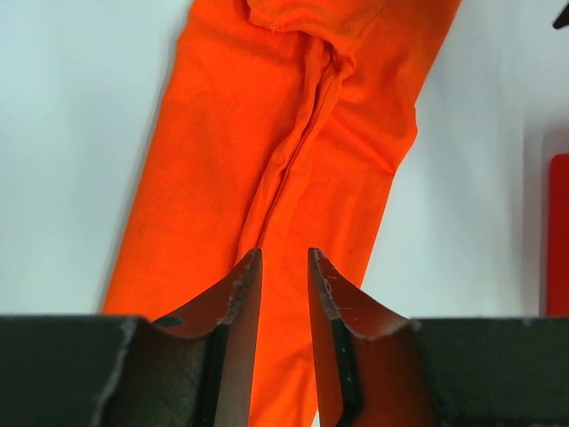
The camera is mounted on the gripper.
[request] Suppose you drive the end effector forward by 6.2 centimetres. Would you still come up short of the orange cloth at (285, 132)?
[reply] yes
